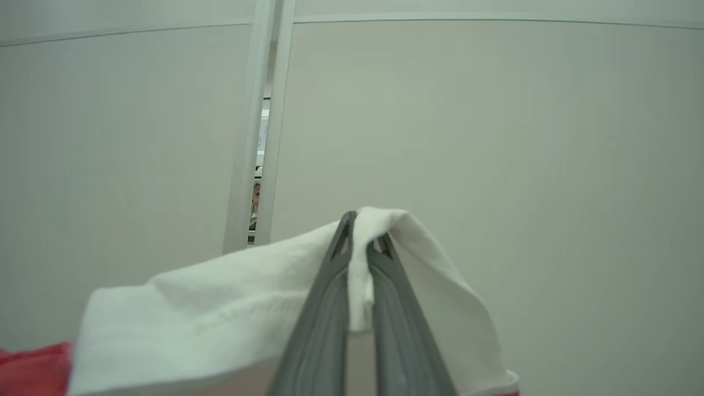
The distance between the lens and the point at (299,126) is 542 millimeters.
The z-distance from the camera to the point at (114,38) is 639 millimeters.
The distance of the point at (114,38) from the point at (647,85) is about 1168 millimeters.
Measured from the camera, the point at (54,263) is 542 millimeters away.
In camera coordinates, the point at (212,172) has a depth of 549 millimeters.
The distance from the camera to the point at (647,85) comes out to 481 millimeters.
The camera depth at the point at (439,150) is 503 millimeters.
